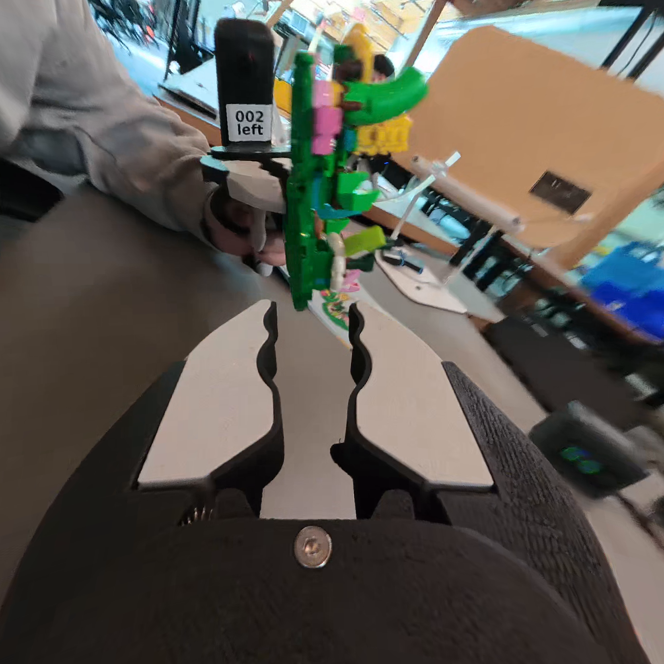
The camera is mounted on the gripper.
Question: Point (554, 413) vs point (69, 28): is the first one farther from the camera?
Answer: Yes

Question: How far from the camera would you say point (535, 314) is in meters? Leave out the unit.
Answer: 0.617

Question: How far from the camera would you say point (437, 214) is in meters? Leave out the unit.
Answer: 2.955

Question: I need to know which is nearer the camera, point (106, 563) or point (394, 126).
Answer: point (106, 563)

Question: depth of point (570, 259)
Give it in meters. Leave out the unit.
Answer: 2.595

Question: distance from point (570, 259) to point (106, 563) in meters? Leave out the unit.
Answer: 3.225

Question: How far apart are point (437, 214) and point (554, 413) in real space, point to point in meters? Leave out the unit.
Answer: 2.933

